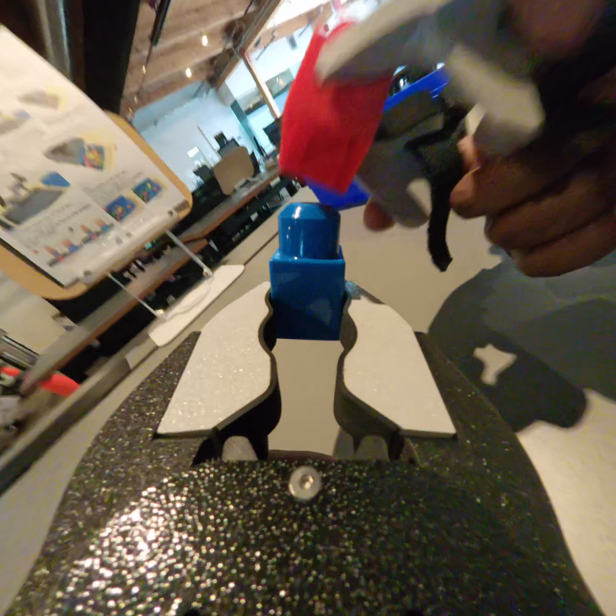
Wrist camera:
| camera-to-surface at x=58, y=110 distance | 474 mm |
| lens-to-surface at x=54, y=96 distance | 477 mm |
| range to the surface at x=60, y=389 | 2569 mm |
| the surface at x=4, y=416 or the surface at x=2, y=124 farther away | The surface at x=4, y=416 |
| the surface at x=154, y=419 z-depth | 65 mm |
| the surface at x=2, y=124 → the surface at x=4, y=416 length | 4123 mm |
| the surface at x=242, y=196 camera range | 1889 mm |
